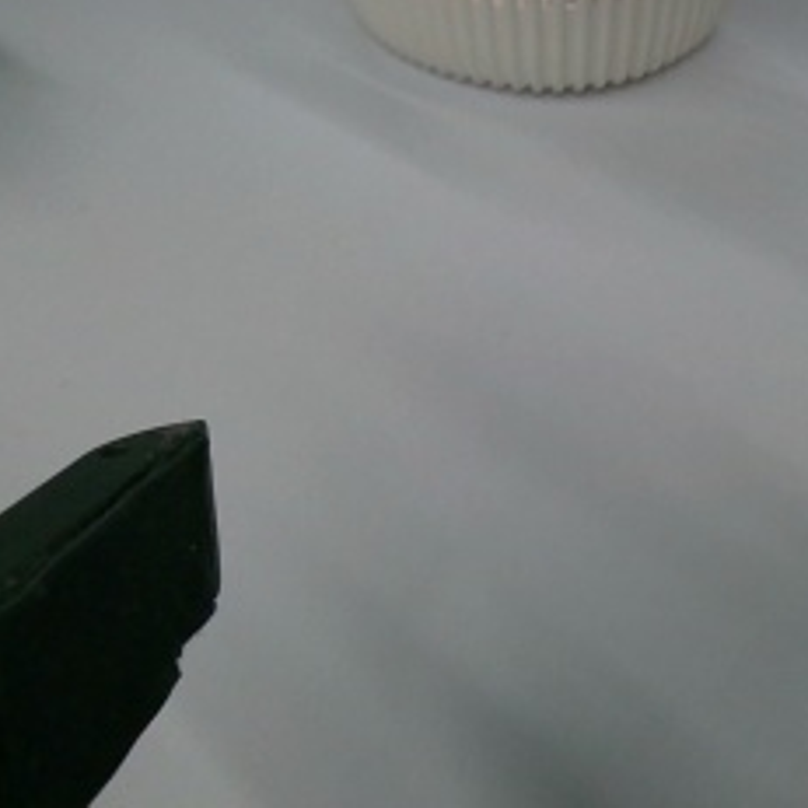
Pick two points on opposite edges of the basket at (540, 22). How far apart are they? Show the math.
True size ≈ 12.2 cm
Edge pixels: (372, 31), (711, 31)
Apparent size = 711 - 372 = 339 px
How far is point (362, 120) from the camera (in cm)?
25.7
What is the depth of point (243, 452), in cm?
17.7
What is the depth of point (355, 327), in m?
0.20
